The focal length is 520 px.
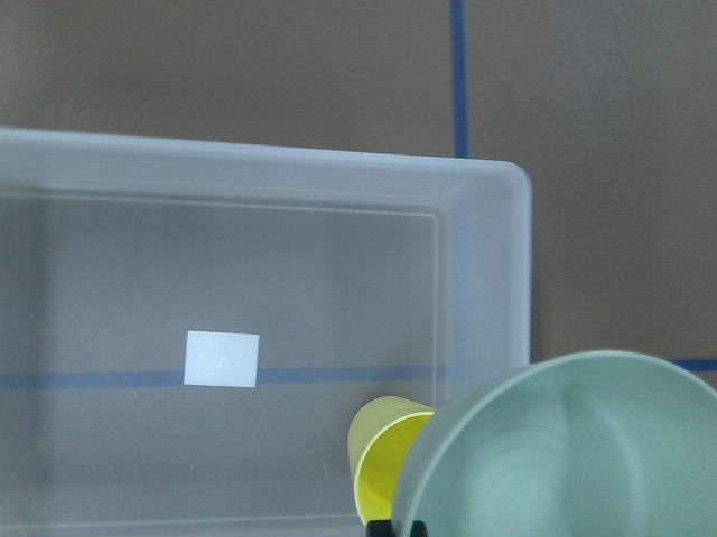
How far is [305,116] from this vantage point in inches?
13.77

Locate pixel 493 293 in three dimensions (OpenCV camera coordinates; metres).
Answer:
(0.078, 0.013, 0.301)

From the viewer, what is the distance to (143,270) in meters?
0.33

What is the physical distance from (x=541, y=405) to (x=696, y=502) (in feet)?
0.20

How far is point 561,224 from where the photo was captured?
1.258ft

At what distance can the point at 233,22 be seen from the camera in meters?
0.34

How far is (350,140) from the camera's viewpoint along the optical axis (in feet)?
1.17

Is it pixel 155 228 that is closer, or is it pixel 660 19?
pixel 155 228

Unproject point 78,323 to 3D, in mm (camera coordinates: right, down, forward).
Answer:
(-174, 32, 323)

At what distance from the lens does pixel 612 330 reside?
1.282 feet

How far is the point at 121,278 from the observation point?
12.90 inches

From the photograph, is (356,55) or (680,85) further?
(680,85)

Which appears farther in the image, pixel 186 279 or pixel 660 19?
pixel 660 19

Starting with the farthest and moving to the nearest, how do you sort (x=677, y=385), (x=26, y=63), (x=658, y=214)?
(x=658, y=214), (x=26, y=63), (x=677, y=385)

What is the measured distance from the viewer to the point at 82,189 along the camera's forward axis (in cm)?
32.2

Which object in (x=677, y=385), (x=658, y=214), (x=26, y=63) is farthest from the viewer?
(x=658, y=214)

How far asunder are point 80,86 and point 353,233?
0.20 metres

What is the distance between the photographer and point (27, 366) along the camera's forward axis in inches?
12.50

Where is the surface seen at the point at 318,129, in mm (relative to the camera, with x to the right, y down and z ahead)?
(-27, -96, 351)

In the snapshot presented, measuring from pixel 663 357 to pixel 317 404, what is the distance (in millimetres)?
267

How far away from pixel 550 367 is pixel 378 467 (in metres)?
0.20

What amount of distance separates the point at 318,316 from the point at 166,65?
19.0cm

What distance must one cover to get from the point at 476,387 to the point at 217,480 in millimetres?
221
